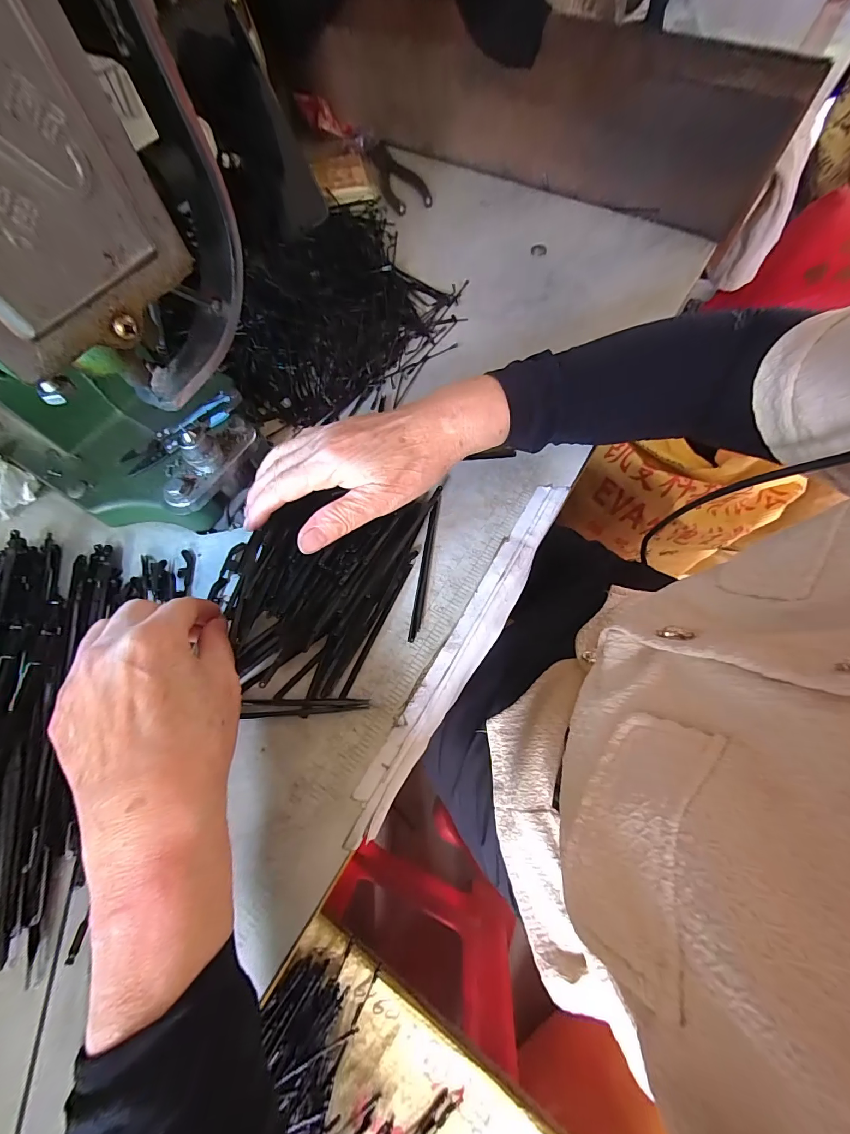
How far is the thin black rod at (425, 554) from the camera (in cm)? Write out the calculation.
Edges: (438, 486), (413, 642)
Real size ≈ 11.3 cm
Size in pixels = sqrt((438 - 413)^2 + (642 - 486)^2) = 158 px
Focal length ≈ 400 px
Distance = focal length * real size / size in pixels = 400 * 11.3 / 158 = 28.6 cm
